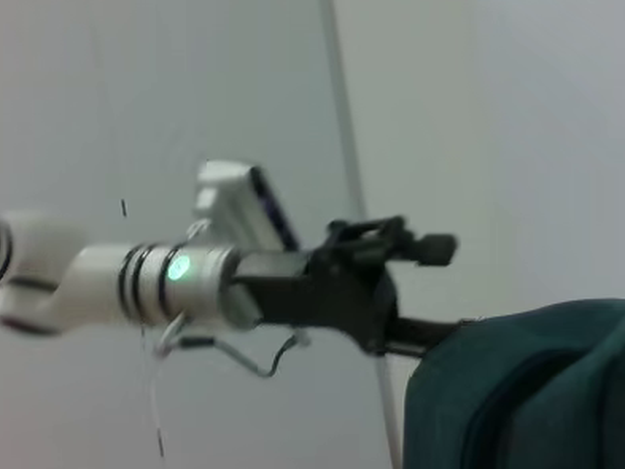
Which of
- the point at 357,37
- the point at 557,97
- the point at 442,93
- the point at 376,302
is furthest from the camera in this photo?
the point at 357,37

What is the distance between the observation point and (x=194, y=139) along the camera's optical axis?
1475 millimetres

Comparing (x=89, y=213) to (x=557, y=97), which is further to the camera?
(x=89, y=213)

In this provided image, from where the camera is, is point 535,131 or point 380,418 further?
point 380,418

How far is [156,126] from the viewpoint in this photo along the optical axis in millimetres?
1469

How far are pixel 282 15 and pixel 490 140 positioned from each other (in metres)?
0.536

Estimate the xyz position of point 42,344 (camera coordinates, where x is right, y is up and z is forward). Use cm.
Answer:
(-40.5, -16.5, 144.8)

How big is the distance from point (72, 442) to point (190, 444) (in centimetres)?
17.5

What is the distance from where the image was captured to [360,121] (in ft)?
4.756

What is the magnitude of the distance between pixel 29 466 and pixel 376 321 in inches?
38.27

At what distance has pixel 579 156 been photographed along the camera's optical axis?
919 millimetres

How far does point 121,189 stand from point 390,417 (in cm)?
54.4

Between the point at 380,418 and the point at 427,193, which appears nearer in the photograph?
the point at 427,193

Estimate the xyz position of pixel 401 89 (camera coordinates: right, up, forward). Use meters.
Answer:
(0.119, 0.194, 1.292)

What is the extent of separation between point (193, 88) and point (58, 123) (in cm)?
20.8

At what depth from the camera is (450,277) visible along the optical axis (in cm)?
122.8

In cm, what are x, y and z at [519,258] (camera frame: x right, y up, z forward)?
(22.6, -2.6, 105.2)

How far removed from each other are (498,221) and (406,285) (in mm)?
305

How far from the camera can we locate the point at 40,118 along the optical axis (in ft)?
4.751

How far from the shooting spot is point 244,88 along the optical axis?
1485 mm

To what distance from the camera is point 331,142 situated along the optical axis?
149.7 cm

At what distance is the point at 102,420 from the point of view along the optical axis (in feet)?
4.781

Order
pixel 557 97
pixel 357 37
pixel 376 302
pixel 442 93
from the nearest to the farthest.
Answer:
pixel 376 302, pixel 557 97, pixel 442 93, pixel 357 37
